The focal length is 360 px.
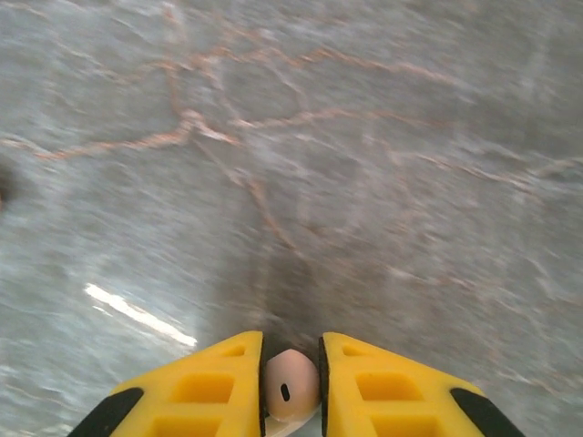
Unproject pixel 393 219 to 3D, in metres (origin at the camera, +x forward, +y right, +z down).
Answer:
(0.093, 0.026, 0.001)

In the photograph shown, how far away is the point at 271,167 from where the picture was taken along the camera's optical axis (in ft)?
0.303

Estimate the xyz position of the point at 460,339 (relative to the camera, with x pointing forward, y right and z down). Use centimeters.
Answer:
(9.5, 4.4, 3.3)

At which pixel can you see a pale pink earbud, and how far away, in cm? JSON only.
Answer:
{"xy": [291, 387], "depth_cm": 8.4}

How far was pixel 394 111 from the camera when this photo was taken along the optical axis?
0.299ft

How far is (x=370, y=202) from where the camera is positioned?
0.093m

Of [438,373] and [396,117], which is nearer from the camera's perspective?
[438,373]

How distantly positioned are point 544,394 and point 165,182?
0.116m

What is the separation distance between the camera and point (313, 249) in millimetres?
93

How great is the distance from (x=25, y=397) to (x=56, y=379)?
10 mm

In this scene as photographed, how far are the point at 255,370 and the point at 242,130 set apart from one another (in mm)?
57

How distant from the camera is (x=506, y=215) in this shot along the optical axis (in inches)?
3.64

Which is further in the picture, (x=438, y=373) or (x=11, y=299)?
(x=11, y=299)

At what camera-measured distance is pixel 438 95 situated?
0.091 metres

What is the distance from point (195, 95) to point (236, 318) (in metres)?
0.059

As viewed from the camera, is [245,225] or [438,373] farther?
[245,225]

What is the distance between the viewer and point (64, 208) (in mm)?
93

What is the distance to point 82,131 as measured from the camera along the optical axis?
3.62 inches
